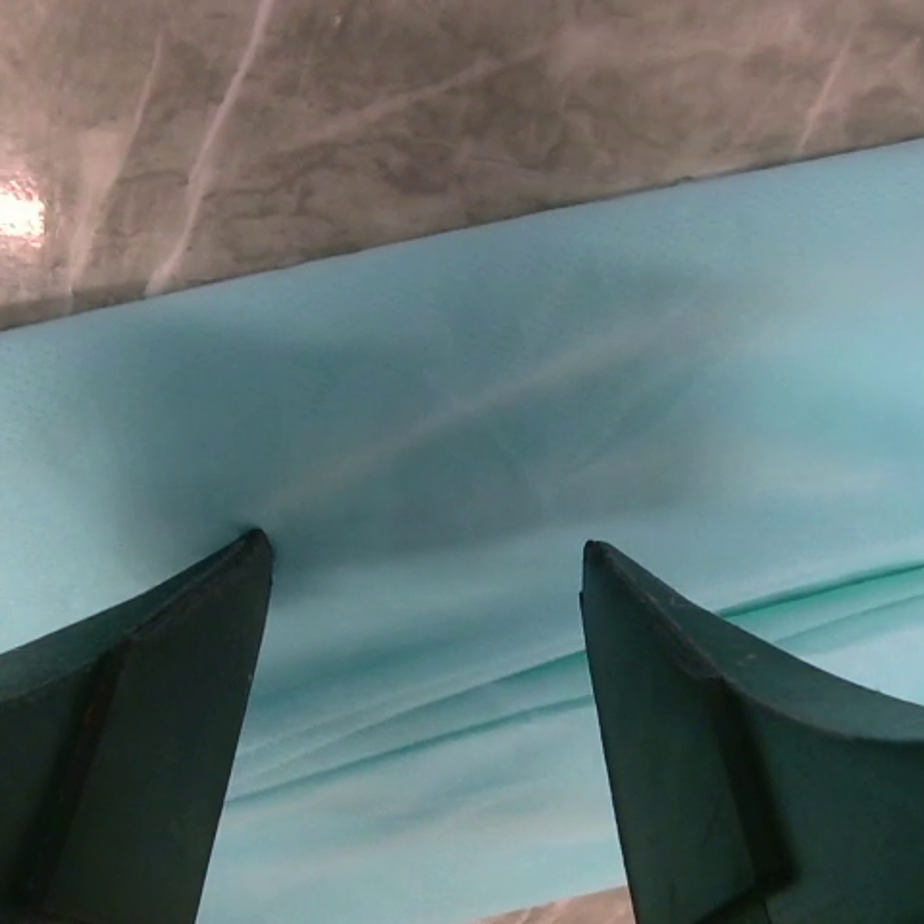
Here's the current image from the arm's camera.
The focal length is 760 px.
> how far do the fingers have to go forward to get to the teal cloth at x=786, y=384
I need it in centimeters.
3.5 cm
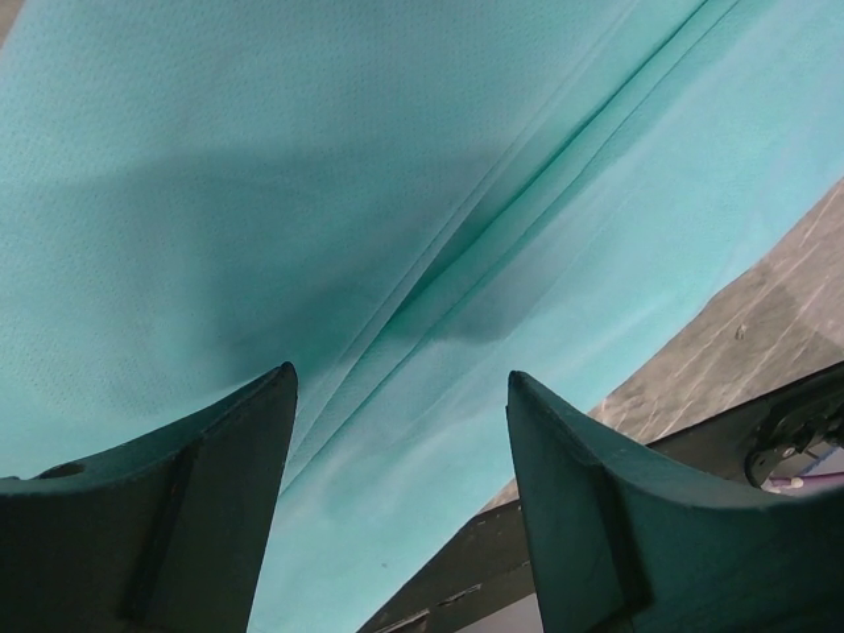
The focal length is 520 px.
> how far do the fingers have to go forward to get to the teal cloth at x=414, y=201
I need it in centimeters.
3.9 cm
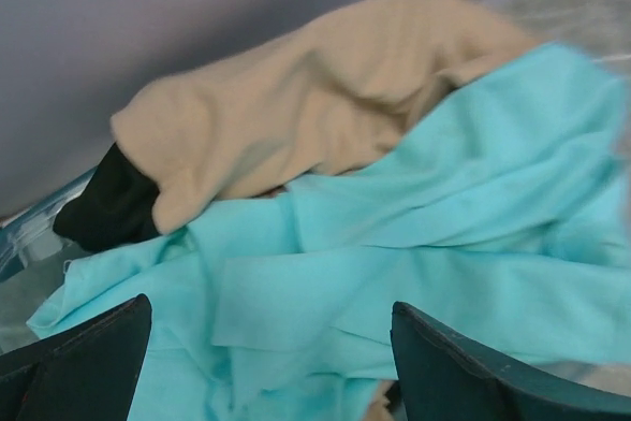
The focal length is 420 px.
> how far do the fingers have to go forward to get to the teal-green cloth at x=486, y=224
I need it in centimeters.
9.2 cm
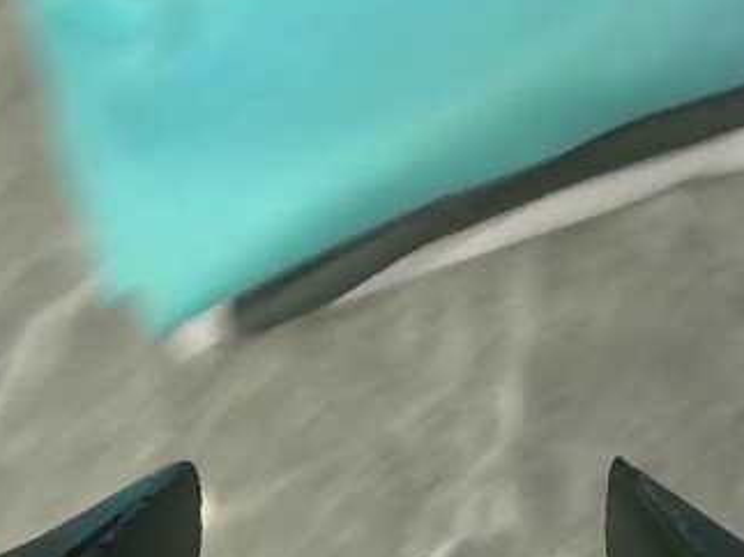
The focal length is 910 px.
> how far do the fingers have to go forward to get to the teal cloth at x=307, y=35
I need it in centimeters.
18.4 cm
